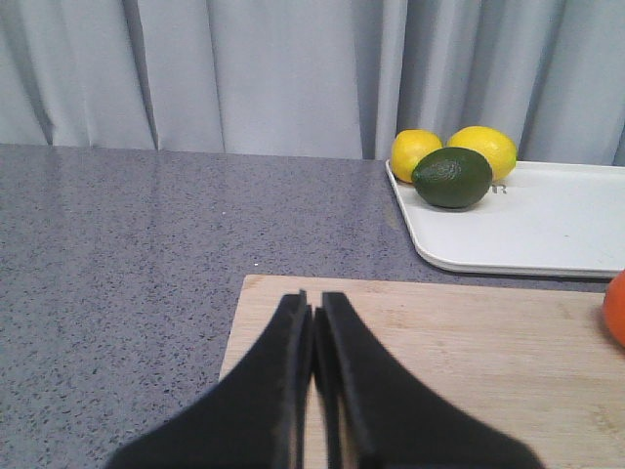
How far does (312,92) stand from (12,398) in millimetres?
473

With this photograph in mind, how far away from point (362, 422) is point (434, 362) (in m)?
0.25

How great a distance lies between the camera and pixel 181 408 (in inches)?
10.76

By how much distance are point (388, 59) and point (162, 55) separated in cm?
28.2

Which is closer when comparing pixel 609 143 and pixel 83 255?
pixel 83 255

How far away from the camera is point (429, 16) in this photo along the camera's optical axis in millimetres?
618

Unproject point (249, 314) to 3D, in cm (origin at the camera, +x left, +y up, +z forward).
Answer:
(4.3, -6.9, 32.6)

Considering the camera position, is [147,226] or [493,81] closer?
[147,226]

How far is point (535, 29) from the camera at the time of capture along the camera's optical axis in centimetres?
61.2

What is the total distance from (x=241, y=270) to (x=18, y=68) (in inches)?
17.17

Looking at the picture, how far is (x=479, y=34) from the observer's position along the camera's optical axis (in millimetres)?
648

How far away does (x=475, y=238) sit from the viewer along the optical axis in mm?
467

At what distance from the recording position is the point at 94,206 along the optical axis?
497 millimetres

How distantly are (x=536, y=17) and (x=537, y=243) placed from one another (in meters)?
0.32

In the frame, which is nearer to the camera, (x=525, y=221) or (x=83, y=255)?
(x=83, y=255)

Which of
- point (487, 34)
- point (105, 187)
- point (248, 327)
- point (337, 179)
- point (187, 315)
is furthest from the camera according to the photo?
point (487, 34)

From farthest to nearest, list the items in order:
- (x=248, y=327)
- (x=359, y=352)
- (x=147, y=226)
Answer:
(x=147, y=226)
(x=248, y=327)
(x=359, y=352)

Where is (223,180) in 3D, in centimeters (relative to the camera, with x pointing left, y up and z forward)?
(10.9, 3.9, 57.7)

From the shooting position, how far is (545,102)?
0.68 m

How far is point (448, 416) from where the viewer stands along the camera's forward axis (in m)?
0.07

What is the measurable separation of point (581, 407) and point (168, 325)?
10.29 inches

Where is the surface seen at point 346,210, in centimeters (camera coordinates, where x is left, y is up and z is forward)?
(-3.6, 0.2, 51.9)

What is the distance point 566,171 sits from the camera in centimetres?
64.3
